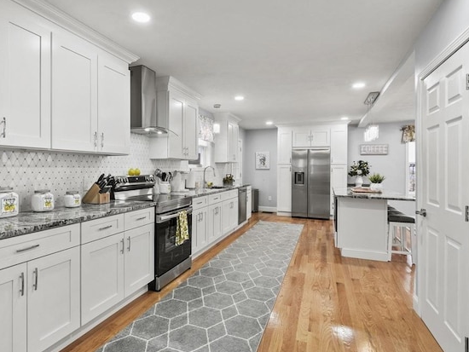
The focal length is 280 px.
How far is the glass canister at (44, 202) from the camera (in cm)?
225.2
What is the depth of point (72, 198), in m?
2.54
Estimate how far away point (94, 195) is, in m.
2.80
